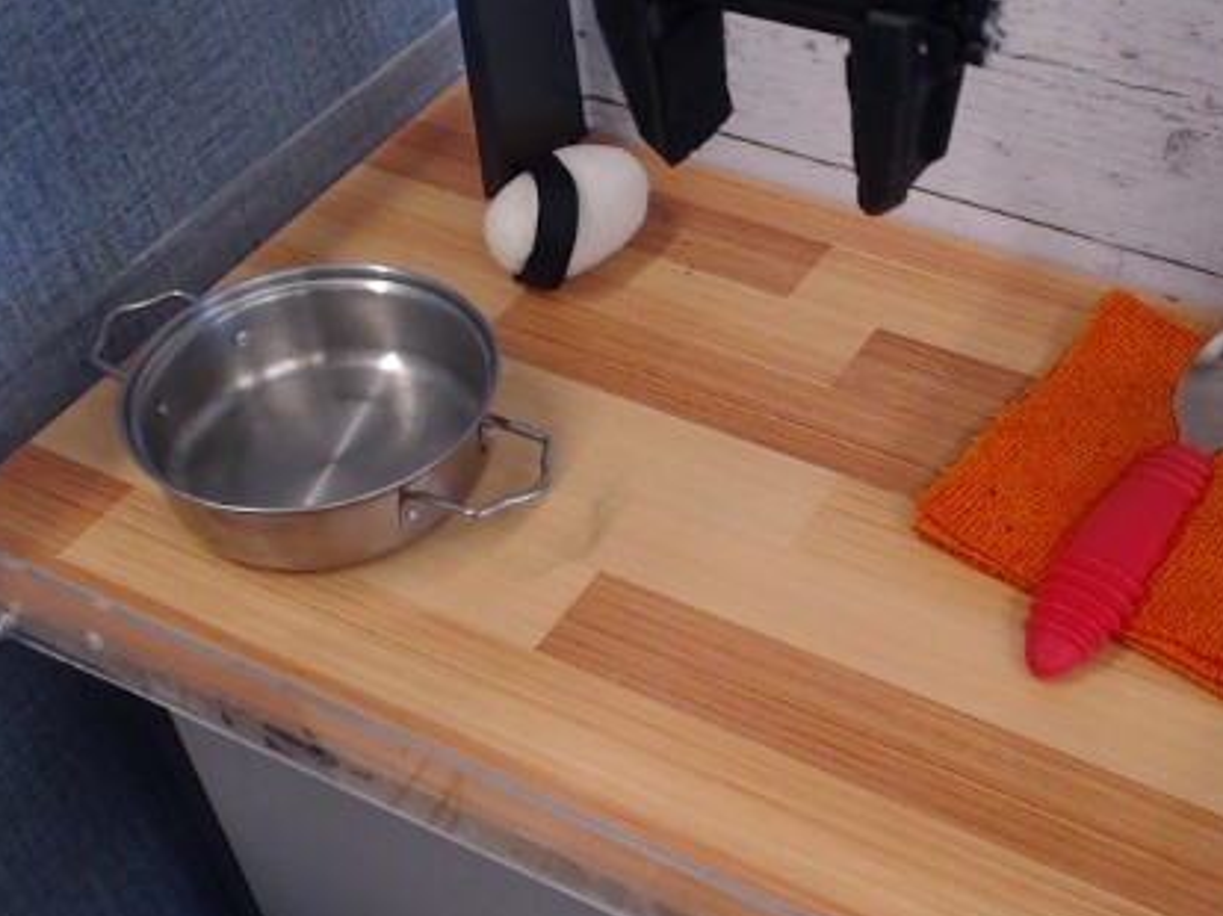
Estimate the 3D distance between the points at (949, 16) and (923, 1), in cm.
0.7
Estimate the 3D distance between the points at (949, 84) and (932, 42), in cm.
2.4
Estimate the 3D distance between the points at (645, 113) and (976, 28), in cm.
8.8
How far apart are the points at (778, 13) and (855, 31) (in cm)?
2.7
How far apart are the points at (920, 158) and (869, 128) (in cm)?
2.5
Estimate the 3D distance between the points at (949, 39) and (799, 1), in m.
0.035
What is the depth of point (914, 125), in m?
0.372
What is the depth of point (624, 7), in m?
0.388
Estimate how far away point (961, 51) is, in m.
0.363
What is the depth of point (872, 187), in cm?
38.8
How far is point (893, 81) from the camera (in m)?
0.364
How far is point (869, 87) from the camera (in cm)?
36.8
